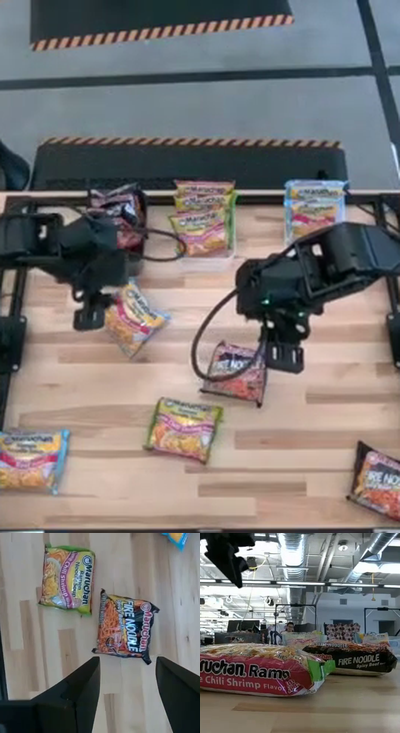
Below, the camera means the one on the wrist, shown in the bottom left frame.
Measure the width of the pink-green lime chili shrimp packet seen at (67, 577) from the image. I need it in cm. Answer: 10.4
